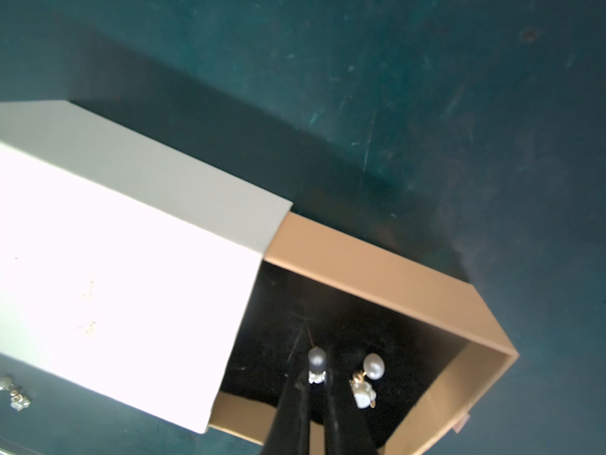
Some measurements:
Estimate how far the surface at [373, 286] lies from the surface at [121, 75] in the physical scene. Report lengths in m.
0.113
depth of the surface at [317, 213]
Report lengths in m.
0.103
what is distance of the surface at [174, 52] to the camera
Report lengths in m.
0.089
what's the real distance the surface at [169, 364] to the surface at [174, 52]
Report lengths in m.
0.104
